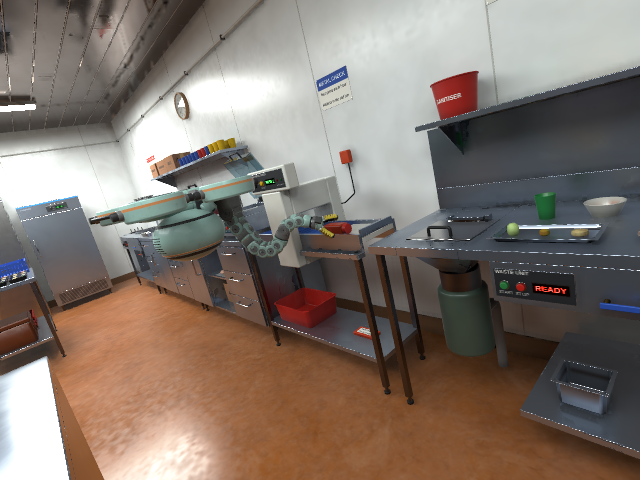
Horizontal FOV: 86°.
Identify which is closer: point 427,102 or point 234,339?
point 427,102

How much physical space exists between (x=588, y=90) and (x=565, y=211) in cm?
49.8

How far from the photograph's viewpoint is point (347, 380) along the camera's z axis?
2108 millimetres

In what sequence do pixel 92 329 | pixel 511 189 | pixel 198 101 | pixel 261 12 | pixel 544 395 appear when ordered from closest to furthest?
pixel 544 395
pixel 511 189
pixel 261 12
pixel 198 101
pixel 92 329

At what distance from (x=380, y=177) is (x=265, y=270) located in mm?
1134

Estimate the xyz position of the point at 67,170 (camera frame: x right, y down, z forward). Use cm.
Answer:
(-440.9, -121.3, 602.7)

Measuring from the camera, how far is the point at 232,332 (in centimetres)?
318.0

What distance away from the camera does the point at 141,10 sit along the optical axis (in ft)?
9.818

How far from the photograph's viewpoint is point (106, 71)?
4.099 m

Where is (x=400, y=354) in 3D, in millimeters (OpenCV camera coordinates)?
(402, 571, 1723)

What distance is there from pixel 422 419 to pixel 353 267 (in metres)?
1.311

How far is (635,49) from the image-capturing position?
1271 mm

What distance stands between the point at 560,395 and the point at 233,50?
3293mm

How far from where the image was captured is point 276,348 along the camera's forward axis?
2.698 m

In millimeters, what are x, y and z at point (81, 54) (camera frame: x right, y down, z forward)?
(-2434, -1893, 3522)

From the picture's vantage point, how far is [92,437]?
216.2 cm

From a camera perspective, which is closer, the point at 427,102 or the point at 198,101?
the point at 427,102

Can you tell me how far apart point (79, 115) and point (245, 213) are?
474.9cm

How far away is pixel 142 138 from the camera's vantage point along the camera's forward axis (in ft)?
17.964

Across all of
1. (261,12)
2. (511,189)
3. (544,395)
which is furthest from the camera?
(261,12)

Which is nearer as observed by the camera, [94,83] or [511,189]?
[511,189]

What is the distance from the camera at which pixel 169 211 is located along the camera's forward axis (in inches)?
50.03

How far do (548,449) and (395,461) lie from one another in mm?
611
